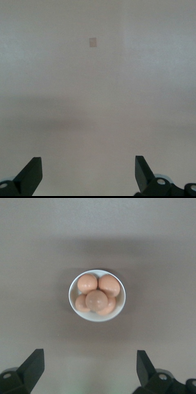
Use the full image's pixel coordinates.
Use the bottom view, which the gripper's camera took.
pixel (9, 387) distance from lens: 97 mm.
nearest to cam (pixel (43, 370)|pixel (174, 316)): Pixel (43, 370).
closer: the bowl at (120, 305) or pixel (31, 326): The bowl at (120, 305).
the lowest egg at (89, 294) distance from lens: 305 mm.
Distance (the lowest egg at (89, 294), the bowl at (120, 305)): 79 mm.
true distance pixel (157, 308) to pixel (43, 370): 310 mm.
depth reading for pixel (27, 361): 126 mm.
